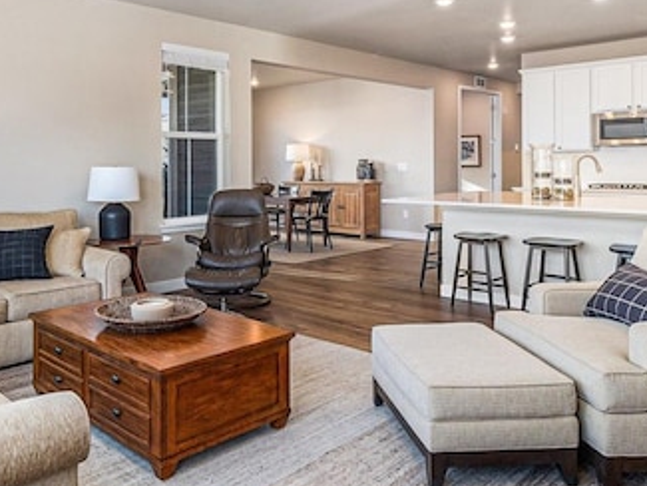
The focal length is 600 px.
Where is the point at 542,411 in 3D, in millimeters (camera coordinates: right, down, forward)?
(792, 609, 2456)

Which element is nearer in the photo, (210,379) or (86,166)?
(210,379)

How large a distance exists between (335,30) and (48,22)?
304 centimetres

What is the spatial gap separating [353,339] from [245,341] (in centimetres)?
174

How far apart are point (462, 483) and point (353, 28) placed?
495 cm

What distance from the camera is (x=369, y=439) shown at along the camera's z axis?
286 centimetres

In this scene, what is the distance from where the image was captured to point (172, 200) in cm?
572

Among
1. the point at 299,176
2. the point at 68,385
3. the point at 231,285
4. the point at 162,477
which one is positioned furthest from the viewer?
the point at 299,176

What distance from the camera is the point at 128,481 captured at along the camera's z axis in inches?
94.8

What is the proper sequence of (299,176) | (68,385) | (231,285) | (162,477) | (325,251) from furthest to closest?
(299,176), (325,251), (231,285), (68,385), (162,477)

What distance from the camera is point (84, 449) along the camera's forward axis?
1.49 metres

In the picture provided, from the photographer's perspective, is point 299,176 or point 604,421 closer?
point 604,421

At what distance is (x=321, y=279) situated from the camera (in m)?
6.48

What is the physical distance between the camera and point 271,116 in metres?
11.4

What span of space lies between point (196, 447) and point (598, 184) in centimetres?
672

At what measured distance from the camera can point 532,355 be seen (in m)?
2.81

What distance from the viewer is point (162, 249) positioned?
5610 millimetres

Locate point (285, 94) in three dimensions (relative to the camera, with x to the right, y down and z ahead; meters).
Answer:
(-0.75, -2.83, 11.17)

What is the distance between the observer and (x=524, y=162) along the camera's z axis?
7.93 meters

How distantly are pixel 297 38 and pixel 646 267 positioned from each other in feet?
15.0

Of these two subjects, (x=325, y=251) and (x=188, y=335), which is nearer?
(x=188, y=335)

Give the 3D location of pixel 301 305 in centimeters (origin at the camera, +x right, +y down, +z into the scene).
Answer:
(-22, 52, 530)

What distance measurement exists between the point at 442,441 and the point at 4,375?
249 centimetres
